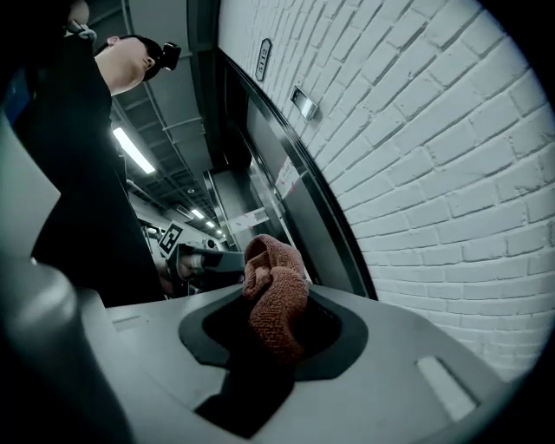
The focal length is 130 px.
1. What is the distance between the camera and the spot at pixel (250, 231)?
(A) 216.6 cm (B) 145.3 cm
A
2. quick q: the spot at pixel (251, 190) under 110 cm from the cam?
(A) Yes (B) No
B
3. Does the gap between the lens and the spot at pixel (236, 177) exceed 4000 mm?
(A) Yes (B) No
B
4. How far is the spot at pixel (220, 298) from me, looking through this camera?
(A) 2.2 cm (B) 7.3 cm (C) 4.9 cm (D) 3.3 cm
B
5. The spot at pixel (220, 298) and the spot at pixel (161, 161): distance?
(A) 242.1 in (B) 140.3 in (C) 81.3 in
B
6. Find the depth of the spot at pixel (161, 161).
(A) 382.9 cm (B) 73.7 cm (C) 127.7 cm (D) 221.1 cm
D
